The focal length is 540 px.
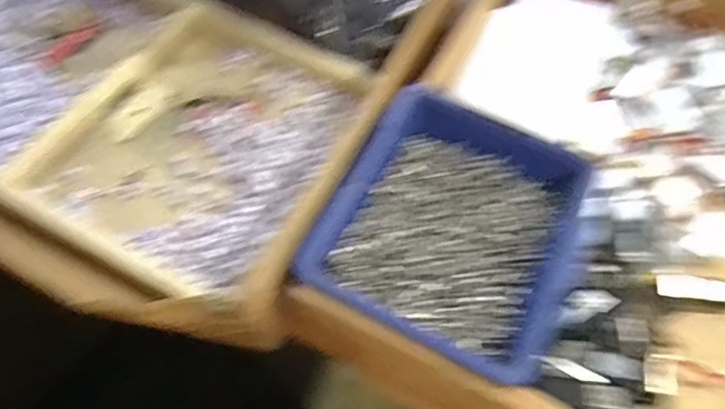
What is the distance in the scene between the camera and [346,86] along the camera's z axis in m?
0.376

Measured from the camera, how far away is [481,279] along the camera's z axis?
296mm

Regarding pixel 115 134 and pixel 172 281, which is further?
pixel 115 134

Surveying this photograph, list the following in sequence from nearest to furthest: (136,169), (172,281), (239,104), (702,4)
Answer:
(172,281)
(136,169)
(239,104)
(702,4)

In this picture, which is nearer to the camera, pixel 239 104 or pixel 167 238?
pixel 167 238

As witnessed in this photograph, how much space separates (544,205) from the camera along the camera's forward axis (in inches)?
12.27

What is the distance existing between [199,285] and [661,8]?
39.0 cm

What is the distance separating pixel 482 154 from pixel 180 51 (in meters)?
0.229

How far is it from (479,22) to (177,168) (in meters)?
0.253

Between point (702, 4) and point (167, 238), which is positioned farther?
point (702, 4)

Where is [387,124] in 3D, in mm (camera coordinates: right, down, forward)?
(14, -46, 310)

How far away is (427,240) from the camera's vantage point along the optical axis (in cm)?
31.1

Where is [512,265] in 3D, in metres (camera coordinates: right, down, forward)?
(0.083, 0.034, 0.298)

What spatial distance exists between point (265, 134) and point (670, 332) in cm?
27.4

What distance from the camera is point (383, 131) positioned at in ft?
1.013

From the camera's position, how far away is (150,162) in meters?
0.347

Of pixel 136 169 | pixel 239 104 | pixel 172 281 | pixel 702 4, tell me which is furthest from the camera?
pixel 702 4

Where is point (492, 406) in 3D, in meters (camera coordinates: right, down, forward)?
(0.060, 0.094, 0.252)

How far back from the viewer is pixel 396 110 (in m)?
0.315

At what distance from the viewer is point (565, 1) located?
432 millimetres

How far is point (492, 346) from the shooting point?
0.872 ft

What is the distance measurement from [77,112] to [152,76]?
0.055 meters

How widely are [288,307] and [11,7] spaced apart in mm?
330
